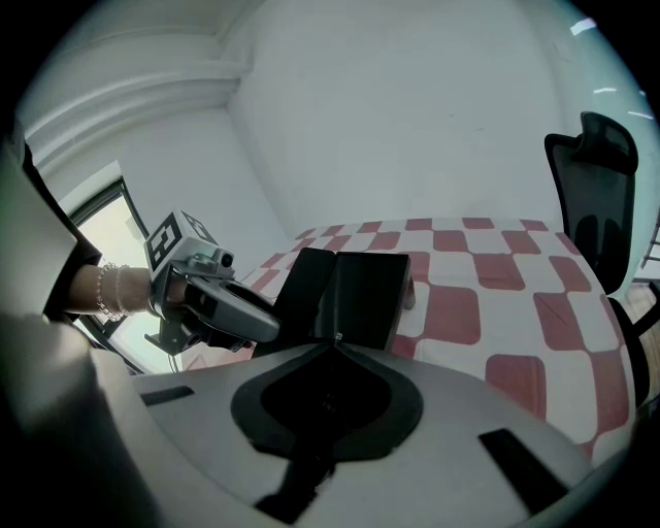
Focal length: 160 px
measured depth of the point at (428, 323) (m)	0.161
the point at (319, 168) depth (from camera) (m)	0.984
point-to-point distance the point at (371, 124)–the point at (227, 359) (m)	1.101
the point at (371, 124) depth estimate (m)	0.667
